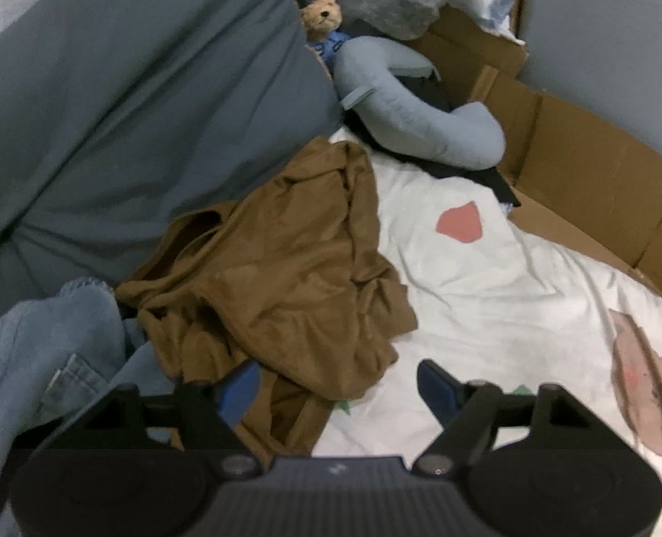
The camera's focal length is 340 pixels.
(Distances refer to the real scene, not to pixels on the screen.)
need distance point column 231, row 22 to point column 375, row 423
Approx. 43.8 cm
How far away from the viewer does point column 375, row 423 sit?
Approx. 26.4 cm
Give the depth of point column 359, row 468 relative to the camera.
Approx. 5.6 cm
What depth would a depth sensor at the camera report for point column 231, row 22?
Approx. 29.1 cm
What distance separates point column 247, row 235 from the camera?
Approx. 33.8 cm
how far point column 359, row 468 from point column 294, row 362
Approx. 19.5 cm
